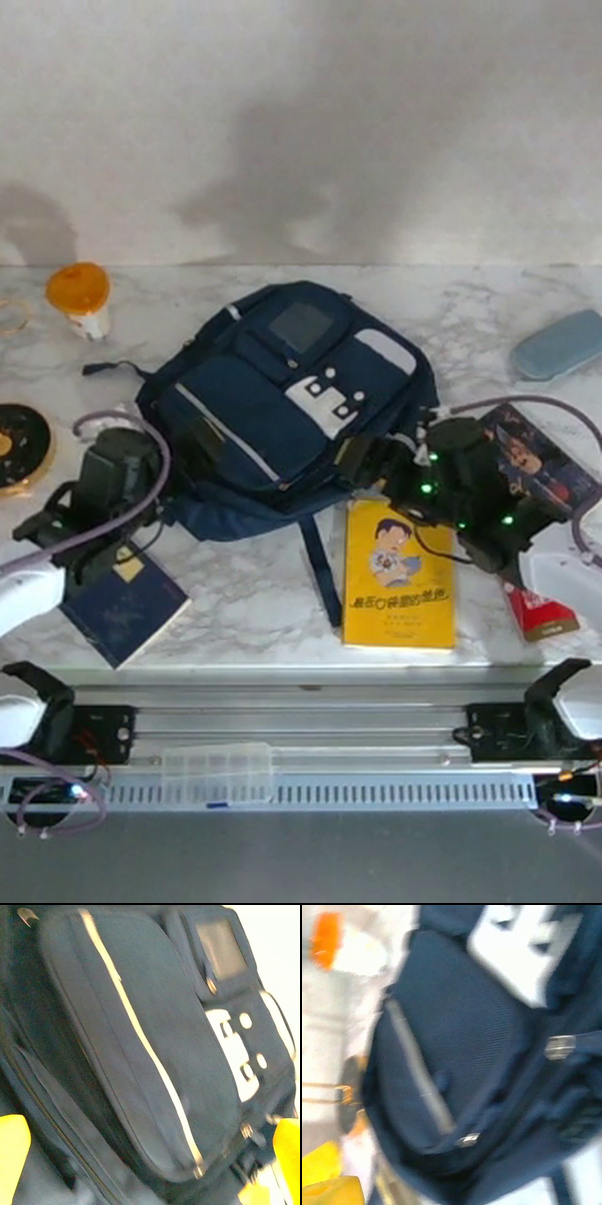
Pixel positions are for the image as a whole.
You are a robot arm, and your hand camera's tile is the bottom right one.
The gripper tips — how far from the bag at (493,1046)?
12.1 centimeters.

